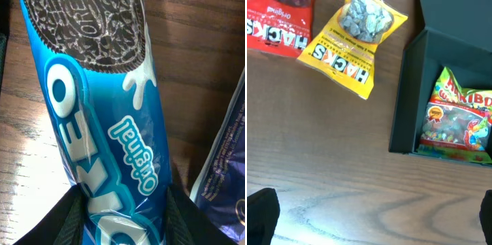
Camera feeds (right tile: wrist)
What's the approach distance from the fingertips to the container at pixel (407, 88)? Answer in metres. I'd say 0.258 metres.
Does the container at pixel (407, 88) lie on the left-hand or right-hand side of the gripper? Right.
